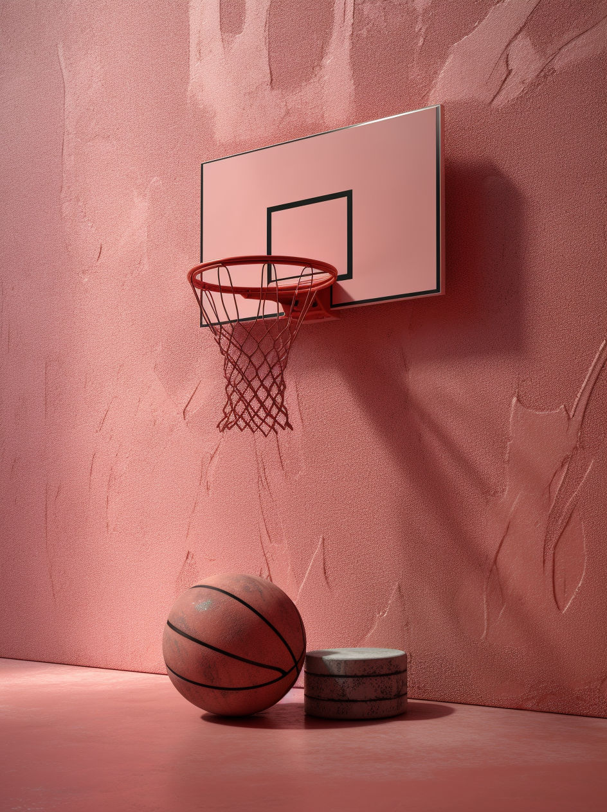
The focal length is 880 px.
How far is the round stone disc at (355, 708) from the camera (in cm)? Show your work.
Endpoints: (304, 708), (406, 706)
Physical size ≈ 31.4 cm
Size in the image = √((406 - 304)² + (708 - 706)²) = 102 px
Depth = focal length · physical size / size in the image = 880 · 31.4 / 102 = 270.9 cm
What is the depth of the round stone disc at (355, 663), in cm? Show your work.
Endpoints: (304, 661), (406, 661)
Physical size ≈ 31.5 cm
Size in the image = 406 - 304 = 102 px
Depth = focal length · physical size / size in the image = 880 · 31.5 / 102 = 271.8 cm
